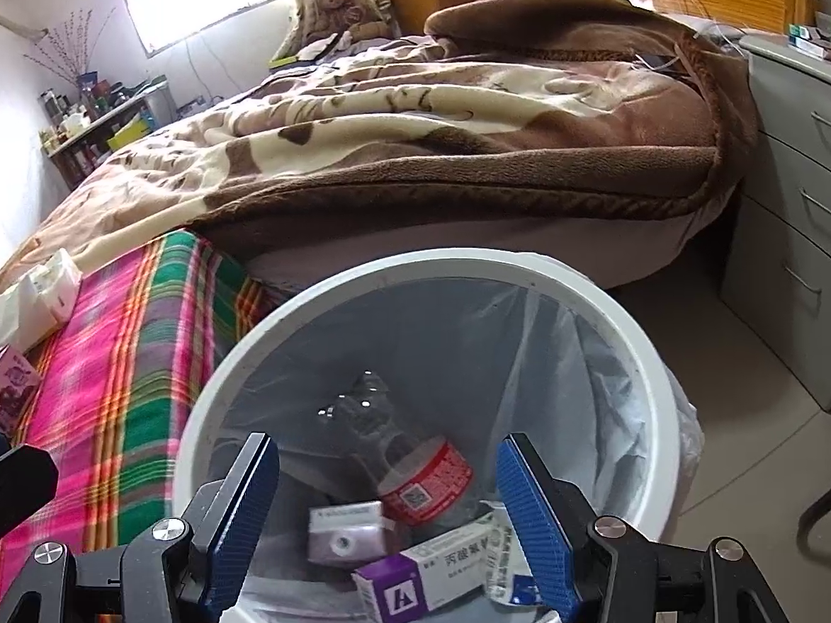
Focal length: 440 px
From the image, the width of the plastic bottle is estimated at 5.1 centimeters.
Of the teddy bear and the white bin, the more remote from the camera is the teddy bear.
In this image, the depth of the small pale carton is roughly 24.6 centimeters.
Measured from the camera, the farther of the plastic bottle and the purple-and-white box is the plastic bottle.
